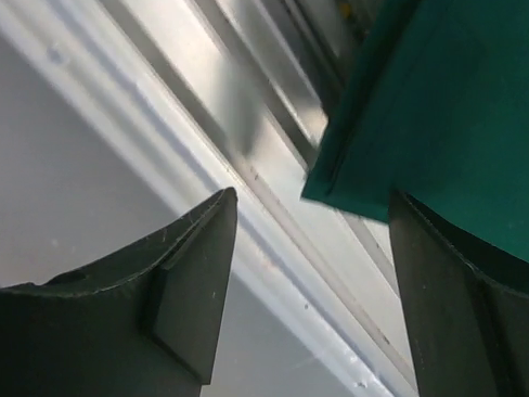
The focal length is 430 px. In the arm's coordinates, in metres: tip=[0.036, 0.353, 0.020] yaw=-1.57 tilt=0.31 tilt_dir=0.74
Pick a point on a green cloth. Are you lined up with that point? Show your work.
Green cloth: at (498, 101)
Going straight down, the gripper lands at: (316, 185)
Offset right in the picture ≈ 0.053 m
Offset up in the picture ≈ 0.042 m
Picture right, in the arm's axes = (cos(yaw), sin(yaw)) = (cos(-1.57), sin(-1.57)) = (0.001, -1.000)
Picture up, in the arm's axes = (-sin(yaw), cos(yaw)) = (1.000, 0.001)
Move = offset right × picture right + offset up × picture up = 0.053 × (0.001, -1.000) + 0.042 × (1.000, 0.001) = (0.042, -0.053) m
New position = tip + move = (0.036, 0.353) + (0.042, -0.053) = (0.078, 0.300) m
Length of the move = √(0.042² + (-0.053)²) = 0.068 m
Lined up (within 0.02 m)? 0.068 ≥ 0.02, so no
